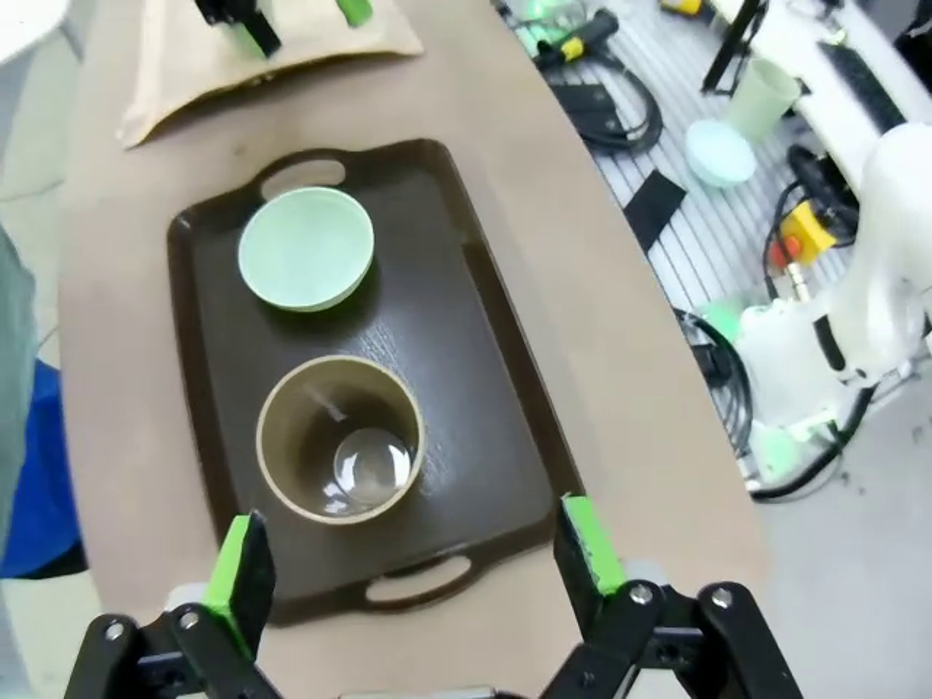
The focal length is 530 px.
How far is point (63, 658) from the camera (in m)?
1.02
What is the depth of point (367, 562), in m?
0.39
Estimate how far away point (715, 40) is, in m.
0.81
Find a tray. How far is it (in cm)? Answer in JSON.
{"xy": [428, 313], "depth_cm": 45.8}
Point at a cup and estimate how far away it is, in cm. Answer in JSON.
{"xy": [768, 91], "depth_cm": 57.5}
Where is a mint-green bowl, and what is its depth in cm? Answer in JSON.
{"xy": [309, 241], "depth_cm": 41.8}
